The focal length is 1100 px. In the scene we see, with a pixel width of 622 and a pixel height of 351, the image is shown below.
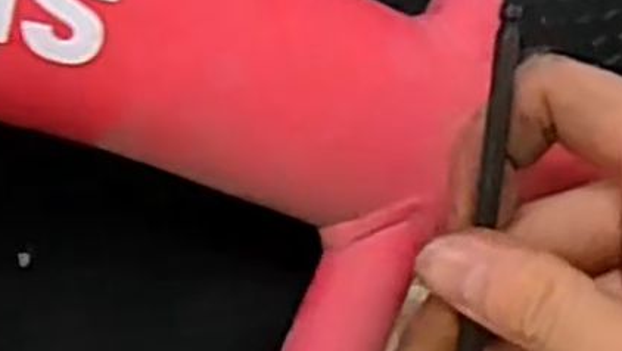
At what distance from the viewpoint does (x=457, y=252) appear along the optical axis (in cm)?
24.1

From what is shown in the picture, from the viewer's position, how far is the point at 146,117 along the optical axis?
26.2 centimetres

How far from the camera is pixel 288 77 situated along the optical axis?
271 mm

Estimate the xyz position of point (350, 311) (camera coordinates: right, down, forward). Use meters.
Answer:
(0.010, 0.035, 0.284)

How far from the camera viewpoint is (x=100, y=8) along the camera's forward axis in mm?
251

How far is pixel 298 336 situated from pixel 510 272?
0.245 ft

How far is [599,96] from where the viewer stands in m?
0.229

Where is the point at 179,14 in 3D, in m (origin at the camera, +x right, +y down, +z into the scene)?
(-0.031, -0.038, 0.258)

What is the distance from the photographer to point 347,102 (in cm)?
27.7

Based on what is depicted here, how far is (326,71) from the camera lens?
0.902 ft

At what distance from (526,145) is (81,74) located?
103mm

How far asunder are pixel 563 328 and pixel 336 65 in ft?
0.296

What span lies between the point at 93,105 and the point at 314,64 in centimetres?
5.6

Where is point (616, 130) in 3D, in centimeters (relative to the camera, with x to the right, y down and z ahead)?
(6.3, -0.9, 22.5)

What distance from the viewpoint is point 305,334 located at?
0.288 meters

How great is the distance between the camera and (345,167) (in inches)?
11.02

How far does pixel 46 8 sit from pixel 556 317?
0.426 ft
